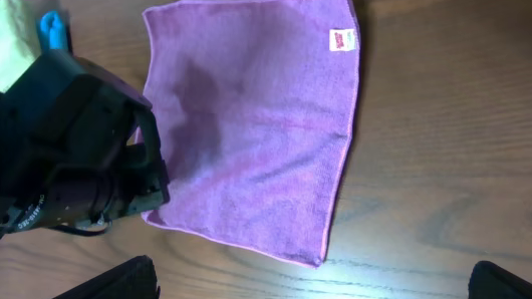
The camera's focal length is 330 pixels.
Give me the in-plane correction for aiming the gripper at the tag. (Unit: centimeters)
right by 3.0 / up by 5.2
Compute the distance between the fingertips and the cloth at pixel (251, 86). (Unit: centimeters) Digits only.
32.0
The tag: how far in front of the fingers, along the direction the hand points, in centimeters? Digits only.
28.9
